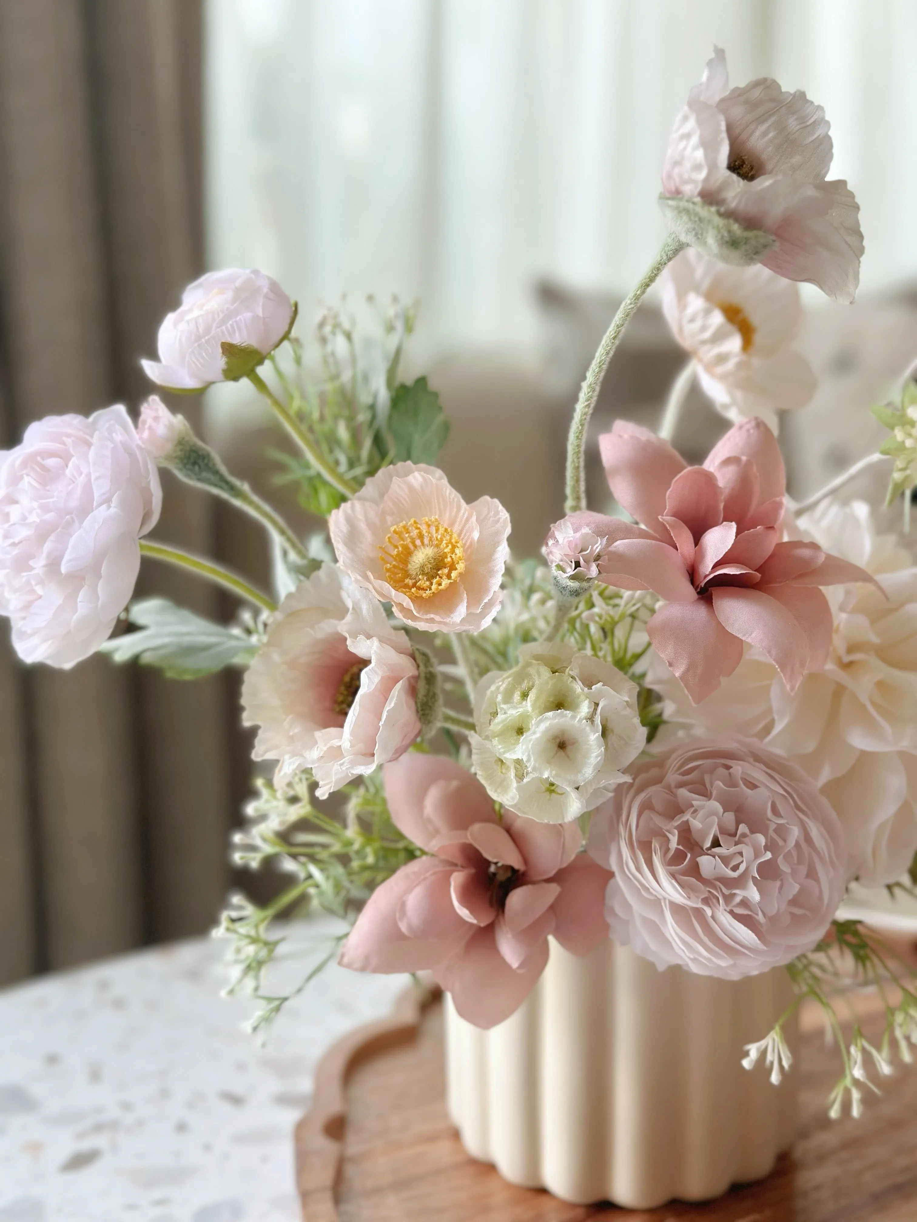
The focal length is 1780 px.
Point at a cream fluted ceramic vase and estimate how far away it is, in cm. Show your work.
Location: (624, 1083)
Endpoints: (448, 1085), (795, 1078)
Span in pixels = sqrt((795 - 448)**2 + (1085 - 1078)**2) = 347 px
True span ~ 11.2 cm
Depth = focal length * true span / span in pixels = 1780 * 11.2 / 347 = 57.5 cm
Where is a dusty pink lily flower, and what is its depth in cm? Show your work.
Location: (715, 556)
Endpoints: (620, 422), (801, 678)
Span in pixels = sqrt((801 - 620)**2 + (678 - 422)**2) = 314 px
True span ~ 8.5 cm
Depth = focal length * true span / span in pixels = 1780 * 8.5 / 314 = 48.2 cm
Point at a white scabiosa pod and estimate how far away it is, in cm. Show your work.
Location: (555, 732)
Endpoints: (509, 806), (599, 660)
Span in pixels = sqrt((599 - 509)**2 + (806 - 660)**2) = 172 px
True span ~ 4.5 cm
Depth = focal length * true span / span in pixels = 1780 * 4.5 / 172 = 46.6 cm
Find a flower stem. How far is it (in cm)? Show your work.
Location: (600, 373)
Endpoints: (566, 510), (671, 234)
Span in pixels = sqrt((671 - 566)**2 + (510 - 234)**2) = 295 px
True span ~ 8.1 cm
Depth = focal length * true span / span in pixels = 1780 * 8.1 / 295 = 48.9 cm
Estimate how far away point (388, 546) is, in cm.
48.3
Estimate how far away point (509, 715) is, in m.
0.467
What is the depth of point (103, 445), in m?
0.485
